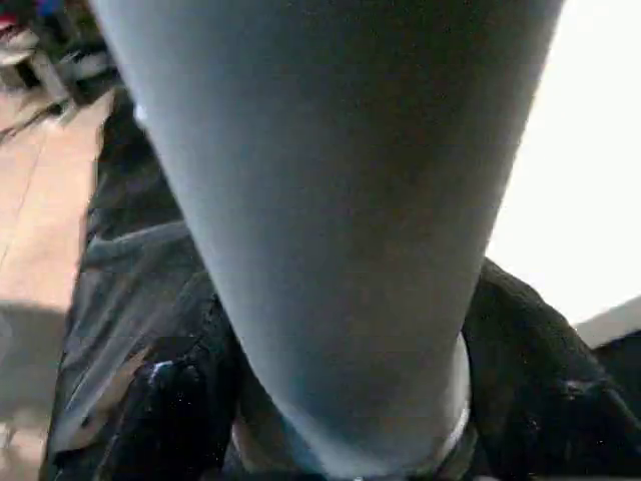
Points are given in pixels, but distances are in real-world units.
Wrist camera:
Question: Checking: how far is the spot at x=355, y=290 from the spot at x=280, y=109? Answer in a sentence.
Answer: The vector from the spot at x=355, y=290 to the spot at x=280, y=109 has a length of 2.5 cm.

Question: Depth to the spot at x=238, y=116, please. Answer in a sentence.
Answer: The distance between the lens and the spot at x=238, y=116 is 3.8 cm.

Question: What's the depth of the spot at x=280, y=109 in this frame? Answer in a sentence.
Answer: From where the picture was taken, the spot at x=280, y=109 is about 3.7 cm away.

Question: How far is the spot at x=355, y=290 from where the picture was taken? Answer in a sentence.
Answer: The estimated depth of the spot at x=355, y=290 from the camera is 5.2 cm.

